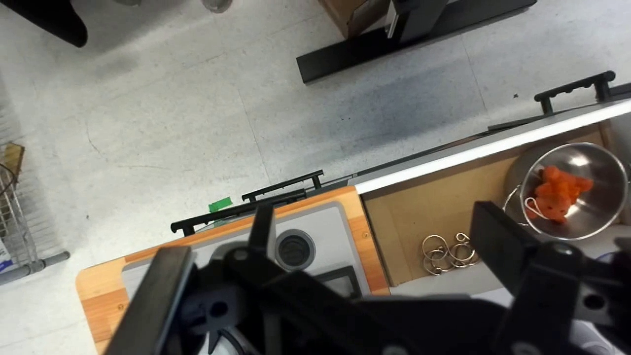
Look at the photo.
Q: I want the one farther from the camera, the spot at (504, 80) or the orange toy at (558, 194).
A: spot at (504, 80)
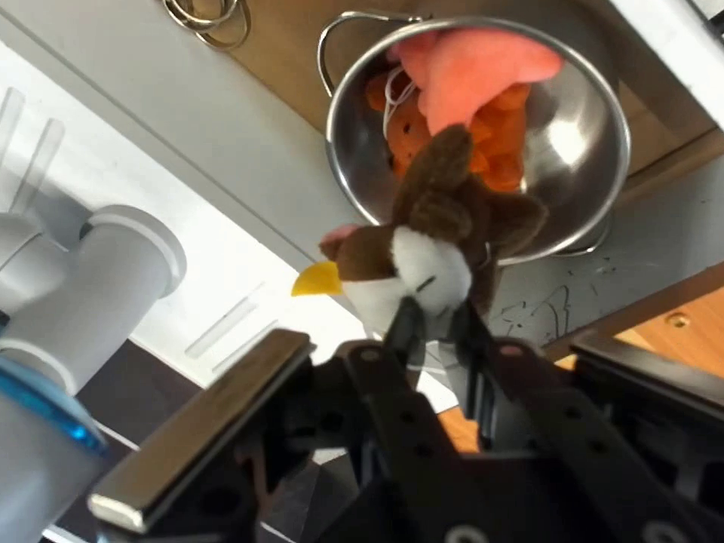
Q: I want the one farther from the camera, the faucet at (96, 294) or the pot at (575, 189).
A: pot
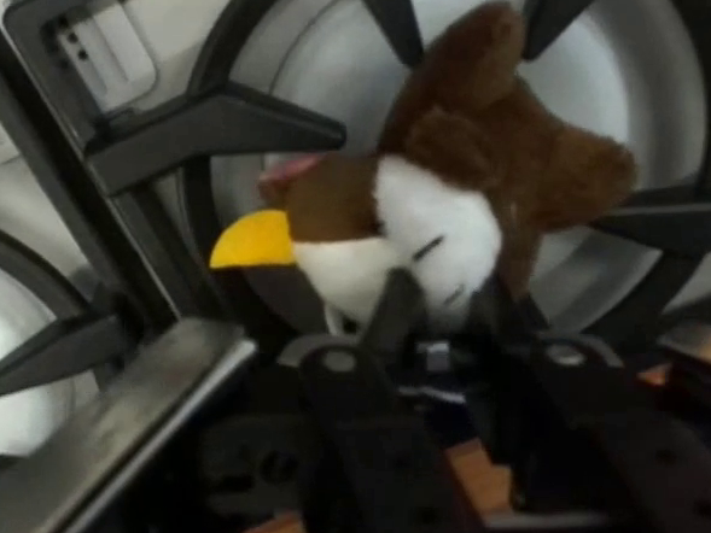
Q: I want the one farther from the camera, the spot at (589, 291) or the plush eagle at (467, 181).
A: spot at (589, 291)
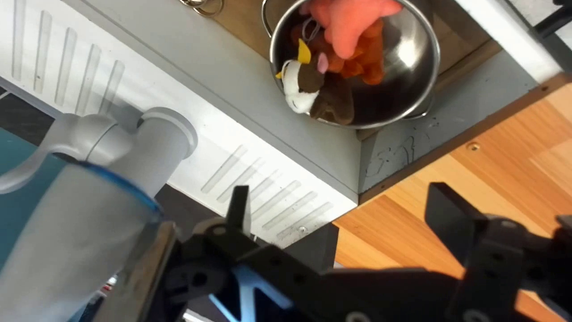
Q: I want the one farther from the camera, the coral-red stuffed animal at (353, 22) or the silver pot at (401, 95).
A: silver pot
